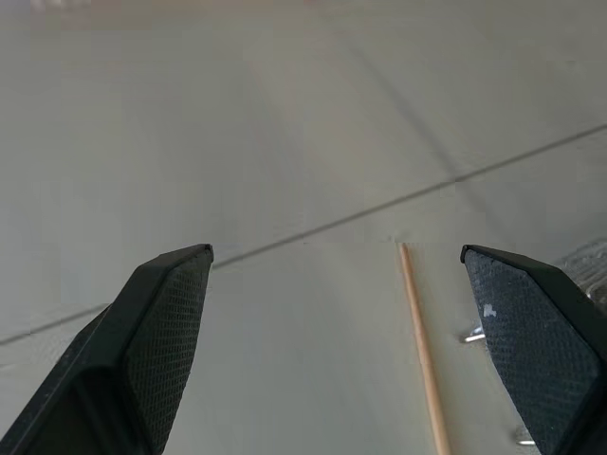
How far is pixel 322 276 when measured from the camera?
0.697ft

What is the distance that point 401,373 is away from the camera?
199 millimetres

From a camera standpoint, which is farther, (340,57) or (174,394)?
(340,57)

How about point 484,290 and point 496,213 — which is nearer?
point 484,290

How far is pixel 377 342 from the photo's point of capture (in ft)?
0.667

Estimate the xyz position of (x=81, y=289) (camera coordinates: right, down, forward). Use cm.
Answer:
(-11.3, 3.1, 19.0)

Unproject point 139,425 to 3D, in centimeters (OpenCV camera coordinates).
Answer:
(-2.8, 3.3, 6.3)

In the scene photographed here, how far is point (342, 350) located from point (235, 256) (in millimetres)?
77

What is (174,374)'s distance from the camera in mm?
75

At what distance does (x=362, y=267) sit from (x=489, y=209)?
0.330 feet

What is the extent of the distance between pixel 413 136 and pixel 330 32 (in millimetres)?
98

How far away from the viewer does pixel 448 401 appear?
0.198 m

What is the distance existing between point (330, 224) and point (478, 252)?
13.3 centimetres

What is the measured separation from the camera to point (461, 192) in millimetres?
249

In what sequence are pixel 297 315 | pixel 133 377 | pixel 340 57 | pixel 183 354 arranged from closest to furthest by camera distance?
pixel 133 377
pixel 183 354
pixel 297 315
pixel 340 57

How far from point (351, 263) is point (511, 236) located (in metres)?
0.112

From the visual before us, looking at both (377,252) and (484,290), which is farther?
(377,252)

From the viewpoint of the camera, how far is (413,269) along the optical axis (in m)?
0.224

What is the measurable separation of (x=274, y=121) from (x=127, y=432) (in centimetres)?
20.7

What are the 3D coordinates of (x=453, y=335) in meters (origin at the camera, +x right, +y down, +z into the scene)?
(0.085, 0.060, 0.212)

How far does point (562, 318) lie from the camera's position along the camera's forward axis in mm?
63

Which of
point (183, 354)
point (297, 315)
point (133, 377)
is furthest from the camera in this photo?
point (297, 315)

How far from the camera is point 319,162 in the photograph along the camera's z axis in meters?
0.238
